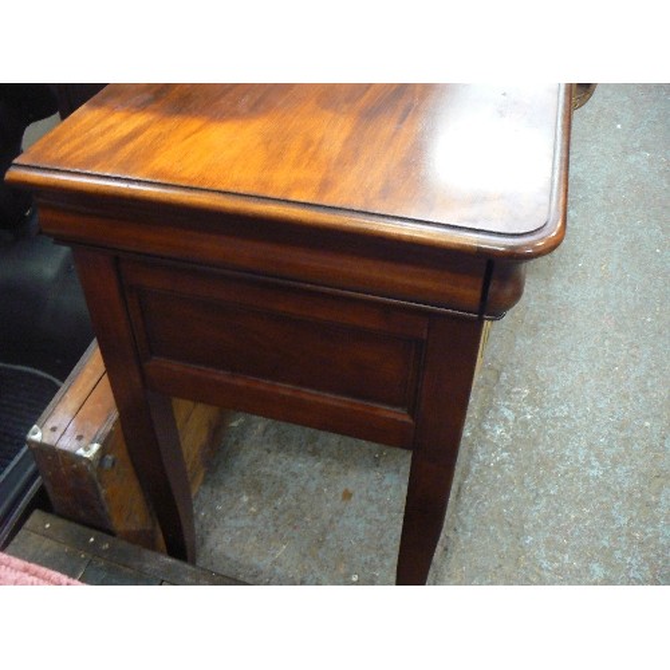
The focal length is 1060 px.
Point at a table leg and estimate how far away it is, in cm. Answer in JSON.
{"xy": [138, 406], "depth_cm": 125.5}
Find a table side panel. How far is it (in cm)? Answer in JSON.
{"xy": [282, 253], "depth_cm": 101.1}
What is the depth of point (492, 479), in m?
1.727
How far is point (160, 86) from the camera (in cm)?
113.5
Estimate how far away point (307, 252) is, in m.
1.003
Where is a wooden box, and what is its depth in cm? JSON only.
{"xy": [103, 454], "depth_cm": 133.6}
